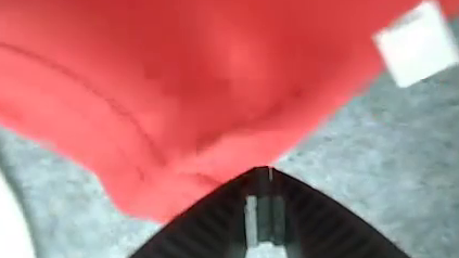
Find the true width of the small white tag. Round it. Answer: 2 cm
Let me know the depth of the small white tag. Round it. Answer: Depth: 14 cm.
